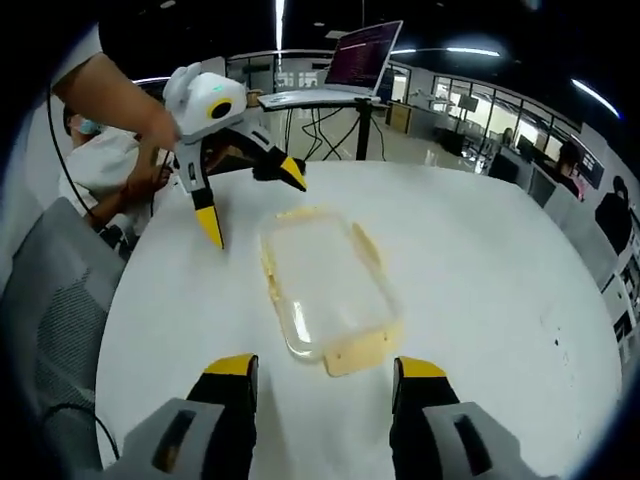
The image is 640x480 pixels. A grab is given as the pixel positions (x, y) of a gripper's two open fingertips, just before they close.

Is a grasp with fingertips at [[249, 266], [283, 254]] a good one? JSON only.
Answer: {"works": true}

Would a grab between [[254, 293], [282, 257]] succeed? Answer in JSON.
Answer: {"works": false, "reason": "slips"}

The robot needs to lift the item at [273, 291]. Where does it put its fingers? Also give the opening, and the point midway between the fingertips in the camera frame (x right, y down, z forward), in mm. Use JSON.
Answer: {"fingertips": [[250, 283], [290, 272]], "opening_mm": 43, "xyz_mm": [-52, 22, 208]}

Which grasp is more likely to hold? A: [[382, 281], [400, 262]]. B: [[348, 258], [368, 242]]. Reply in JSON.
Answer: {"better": "B", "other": "slips"}

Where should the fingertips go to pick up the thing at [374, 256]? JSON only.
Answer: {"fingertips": [[340, 254], [389, 260]]}

